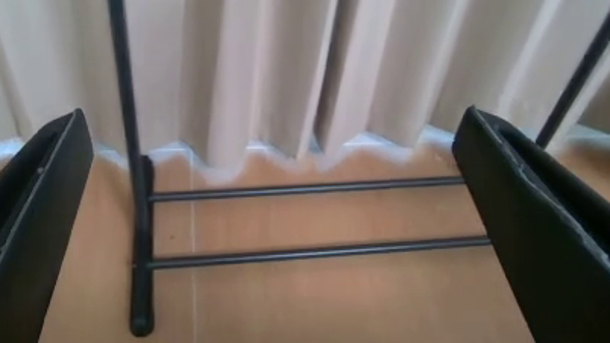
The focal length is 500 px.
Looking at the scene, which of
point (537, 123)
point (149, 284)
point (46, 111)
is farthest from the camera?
point (537, 123)

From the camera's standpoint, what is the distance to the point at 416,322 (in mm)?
930

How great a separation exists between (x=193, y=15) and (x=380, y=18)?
1.187ft

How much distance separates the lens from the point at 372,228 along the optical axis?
3.529ft

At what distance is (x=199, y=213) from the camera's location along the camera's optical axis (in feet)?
3.435

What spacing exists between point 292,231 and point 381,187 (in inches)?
9.73

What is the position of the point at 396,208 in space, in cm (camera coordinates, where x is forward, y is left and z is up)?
(112.4, -19.5, -7.9)

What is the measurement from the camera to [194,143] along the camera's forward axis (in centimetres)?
113.0

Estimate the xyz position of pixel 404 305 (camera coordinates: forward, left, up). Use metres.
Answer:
(0.953, -0.177, -0.243)

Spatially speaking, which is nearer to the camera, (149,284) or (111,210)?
(149,284)

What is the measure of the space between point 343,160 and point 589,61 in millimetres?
536

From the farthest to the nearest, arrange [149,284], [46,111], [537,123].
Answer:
[537,123] > [46,111] > [149,284]

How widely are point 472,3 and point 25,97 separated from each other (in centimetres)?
93.9

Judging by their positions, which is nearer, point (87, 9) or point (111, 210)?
point (87, 9)

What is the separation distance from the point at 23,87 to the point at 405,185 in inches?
33.57

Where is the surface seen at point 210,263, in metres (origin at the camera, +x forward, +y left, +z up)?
(0.951, 0.183, -0.175)

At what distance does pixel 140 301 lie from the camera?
860 mm

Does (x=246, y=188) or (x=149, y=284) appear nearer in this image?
(x=149, y=284)

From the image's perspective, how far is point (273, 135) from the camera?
1.154 m

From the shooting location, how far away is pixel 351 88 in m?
1.068

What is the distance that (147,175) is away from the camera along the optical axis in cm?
107.6

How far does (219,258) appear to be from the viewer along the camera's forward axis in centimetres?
95.8

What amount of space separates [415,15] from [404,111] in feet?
0.755
